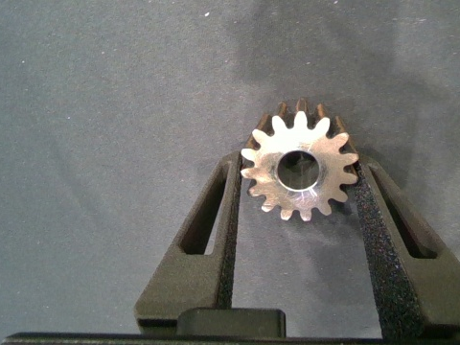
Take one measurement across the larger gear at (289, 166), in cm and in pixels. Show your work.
Real size: about 3.2 cm
Edges: (253, 166), (345, 166)
Apparent size = 345 - 253 = 92 px
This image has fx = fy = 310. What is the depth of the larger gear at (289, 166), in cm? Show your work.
Distance from the camera = focal length * real size / apparent size = 310 * 3.2 / 92 = 10.8 cm
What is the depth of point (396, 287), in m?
0.08
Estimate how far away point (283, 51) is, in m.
0.12
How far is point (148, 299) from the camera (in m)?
0.07
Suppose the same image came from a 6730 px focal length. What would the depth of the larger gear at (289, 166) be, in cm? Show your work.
Distance from the camera = focal length * real size / apparent size = 6730 * 3.2 / 92 = 234.1 cm
